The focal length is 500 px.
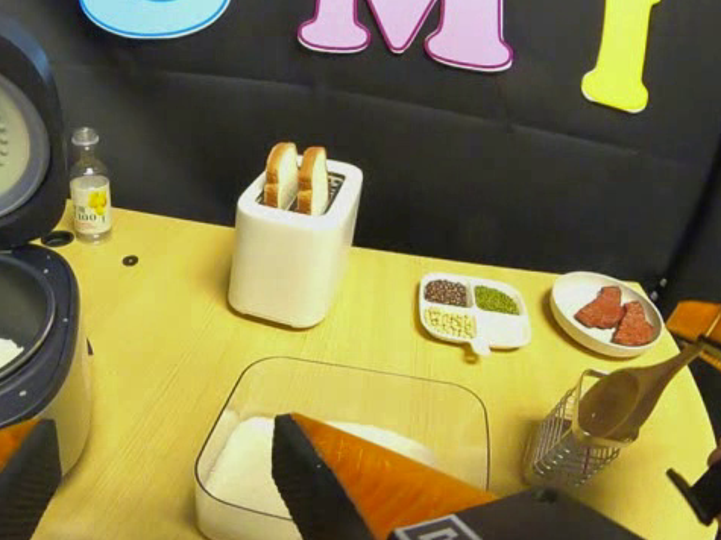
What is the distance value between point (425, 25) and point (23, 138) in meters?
0.609

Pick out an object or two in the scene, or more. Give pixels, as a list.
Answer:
- chopstick holder (569,445)

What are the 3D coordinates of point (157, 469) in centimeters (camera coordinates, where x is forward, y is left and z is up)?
(37.3, 15.9, -20.8)

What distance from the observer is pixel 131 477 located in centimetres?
35.7

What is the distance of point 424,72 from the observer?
0.703m

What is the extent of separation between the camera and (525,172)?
78.2 cm

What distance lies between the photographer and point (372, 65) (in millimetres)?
698

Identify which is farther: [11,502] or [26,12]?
[26,12]

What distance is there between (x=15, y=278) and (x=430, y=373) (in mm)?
455

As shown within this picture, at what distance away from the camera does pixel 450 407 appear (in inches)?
17.46

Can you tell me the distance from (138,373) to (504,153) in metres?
0.654

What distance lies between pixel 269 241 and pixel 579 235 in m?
0.609

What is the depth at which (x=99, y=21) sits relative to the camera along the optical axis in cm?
62.5

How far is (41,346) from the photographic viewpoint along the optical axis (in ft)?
0.915

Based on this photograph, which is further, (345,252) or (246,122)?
(246,122)

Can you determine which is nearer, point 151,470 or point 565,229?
point 151,470

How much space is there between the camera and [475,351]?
582 mm

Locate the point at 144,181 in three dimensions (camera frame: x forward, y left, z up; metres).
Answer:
(0.778, 0.376, 0.177)
